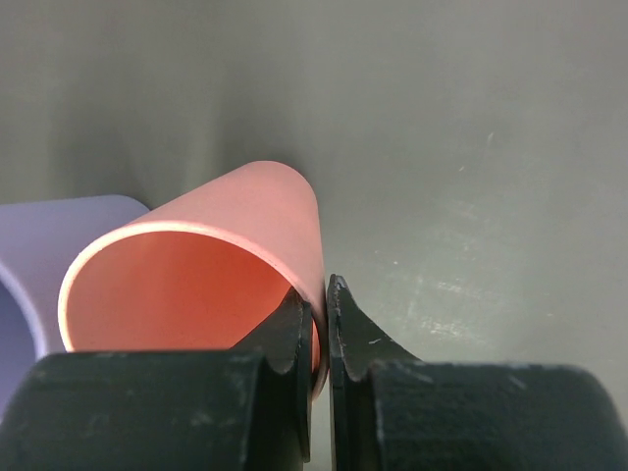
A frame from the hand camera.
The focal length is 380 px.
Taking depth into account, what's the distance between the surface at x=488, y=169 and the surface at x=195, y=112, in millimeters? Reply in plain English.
The surface at x=488, y=169 and the surface at x=195, y=112 are 182 mm apart.

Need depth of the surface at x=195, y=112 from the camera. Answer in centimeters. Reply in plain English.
In camera coordinates, the surface at x=195, y=112 has a depth of 23.4 cm.

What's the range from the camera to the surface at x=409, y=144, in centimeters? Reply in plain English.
Measured from the camera, the surface at x=409, y=144 is 23.1 cm away.

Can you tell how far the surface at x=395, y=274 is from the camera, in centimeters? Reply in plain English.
The surface at x=395, y=274 lies at roughly 25.4 cm from the camera.

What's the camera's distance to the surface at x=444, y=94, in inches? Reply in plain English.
Seen from the camera, the surface at x=444, y=94 lies at a depth of 8.7 in.

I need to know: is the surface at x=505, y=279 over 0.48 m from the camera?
no

